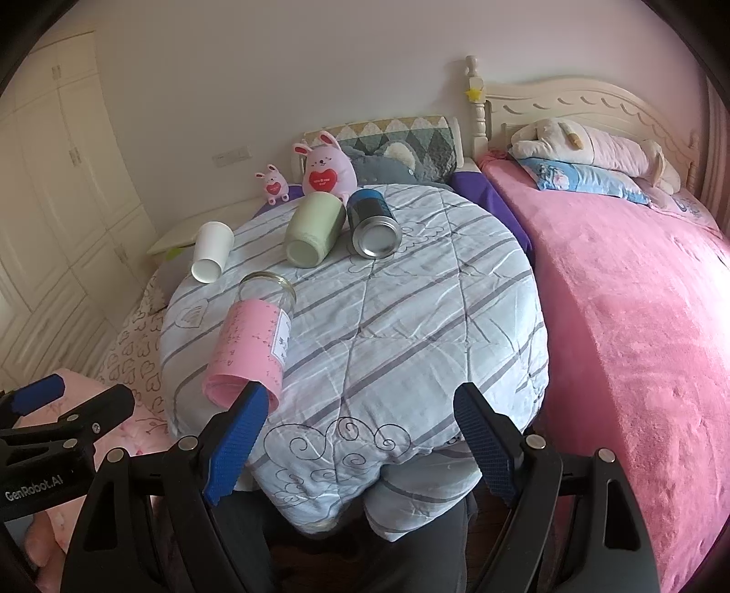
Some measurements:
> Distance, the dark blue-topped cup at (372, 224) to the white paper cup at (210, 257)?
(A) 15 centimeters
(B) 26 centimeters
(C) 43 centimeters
B
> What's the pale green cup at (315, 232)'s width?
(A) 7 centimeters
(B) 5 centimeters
A
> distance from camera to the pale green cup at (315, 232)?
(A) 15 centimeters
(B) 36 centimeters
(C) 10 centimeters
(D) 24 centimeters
B
